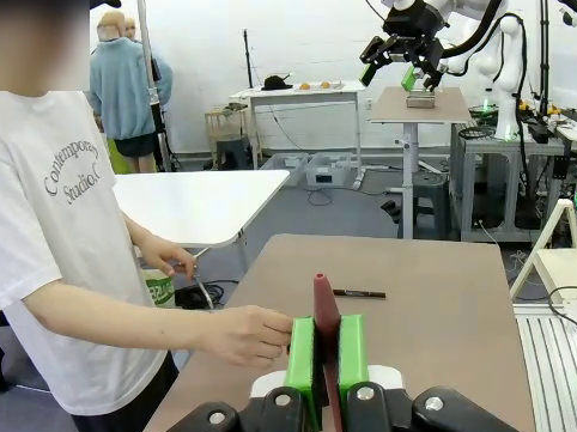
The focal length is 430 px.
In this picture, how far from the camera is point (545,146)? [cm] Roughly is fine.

215

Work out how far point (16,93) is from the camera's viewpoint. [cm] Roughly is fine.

57

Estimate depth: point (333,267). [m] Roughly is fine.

1.01

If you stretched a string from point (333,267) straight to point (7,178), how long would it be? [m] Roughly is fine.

0.72

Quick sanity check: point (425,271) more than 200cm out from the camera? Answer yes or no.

no

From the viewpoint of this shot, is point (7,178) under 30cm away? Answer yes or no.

no

